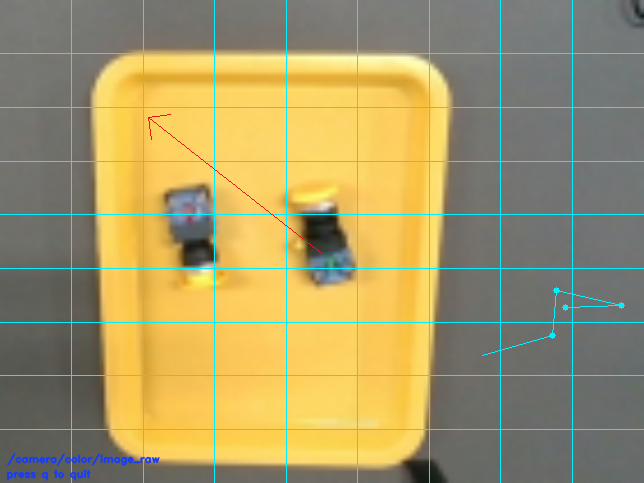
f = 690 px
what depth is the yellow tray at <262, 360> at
around 58.6 cm

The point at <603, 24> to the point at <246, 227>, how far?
around 31.0 cm

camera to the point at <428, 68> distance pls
around 51.3 cm

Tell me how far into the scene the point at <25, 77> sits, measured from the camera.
around 51.8 cm

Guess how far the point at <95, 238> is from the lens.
around 55.3 cm

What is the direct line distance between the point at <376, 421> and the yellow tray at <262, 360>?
around 11.3 cm

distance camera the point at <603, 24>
around 54.4 cm

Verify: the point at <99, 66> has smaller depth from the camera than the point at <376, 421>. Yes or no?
yes

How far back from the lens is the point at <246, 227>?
around 55.8 cm

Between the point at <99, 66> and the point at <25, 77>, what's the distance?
around 6.0 cm

